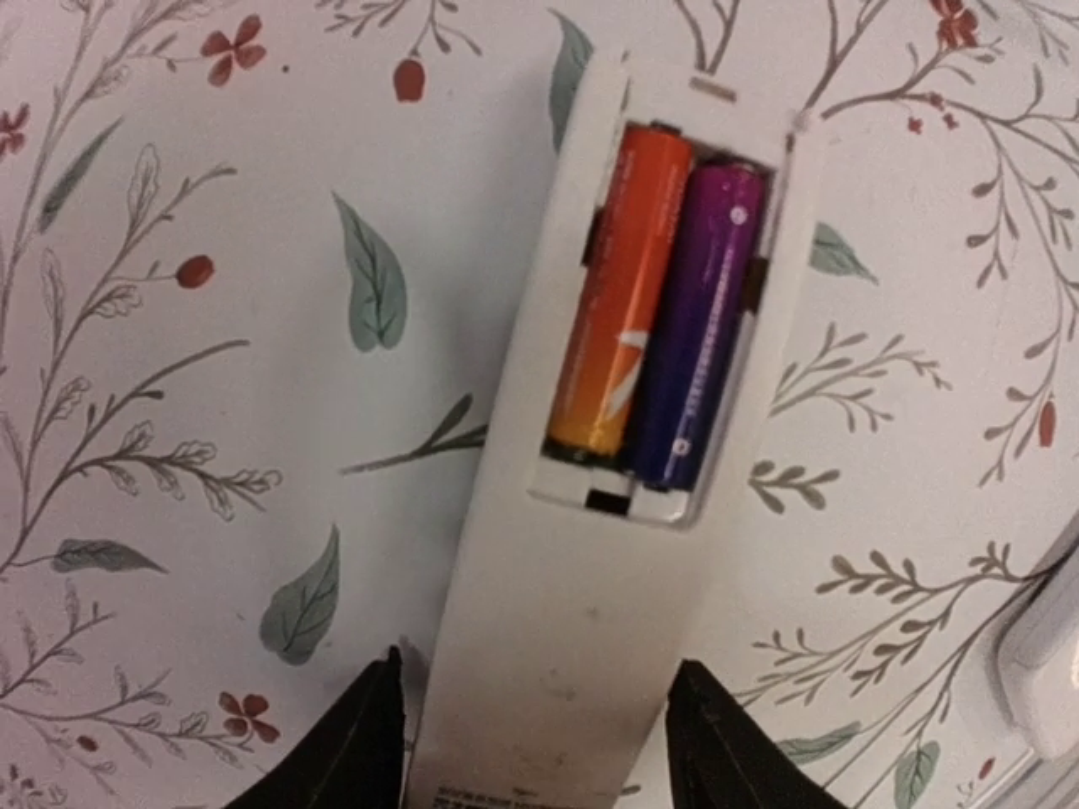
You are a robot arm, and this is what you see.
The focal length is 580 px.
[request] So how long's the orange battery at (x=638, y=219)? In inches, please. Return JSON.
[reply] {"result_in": 1.7}
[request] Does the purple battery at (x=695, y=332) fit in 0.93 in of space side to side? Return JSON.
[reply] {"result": true}
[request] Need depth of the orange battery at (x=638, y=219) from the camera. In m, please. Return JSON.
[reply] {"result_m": 0.068}
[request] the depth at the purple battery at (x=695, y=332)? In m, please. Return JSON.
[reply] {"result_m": 0.070}
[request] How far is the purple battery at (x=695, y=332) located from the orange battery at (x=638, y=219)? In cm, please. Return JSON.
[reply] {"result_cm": 1.6}
